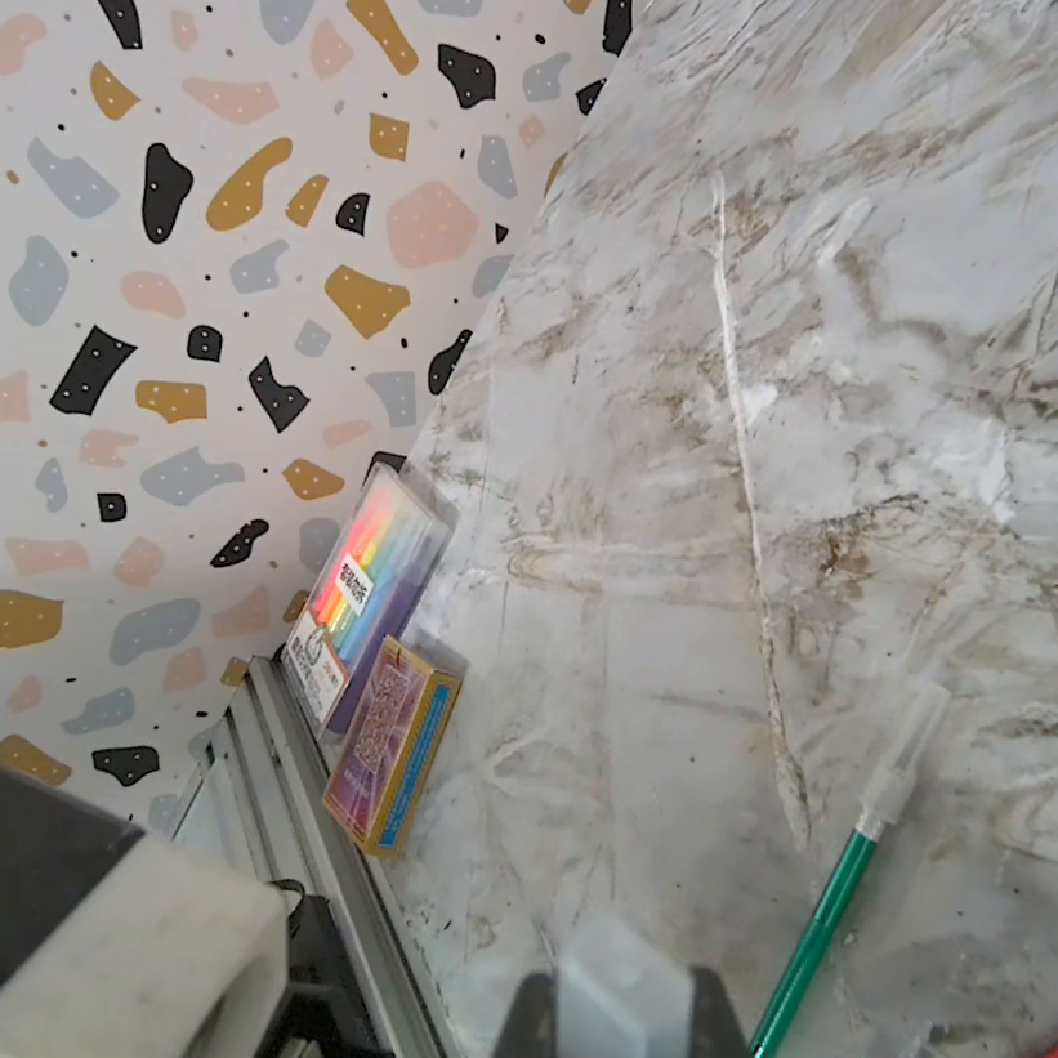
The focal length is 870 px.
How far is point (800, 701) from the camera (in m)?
0.296
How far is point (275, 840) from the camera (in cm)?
52.2
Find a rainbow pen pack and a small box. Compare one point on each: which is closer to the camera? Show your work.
Rainbow pen pack: pixel (396, 538), depth ≈ 50.8 cm
Small box: pixel (403, 699), depth ≈ 43.9 cm
Comparison: 43.9 < 50.8
Closer: small box
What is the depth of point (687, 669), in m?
0.337
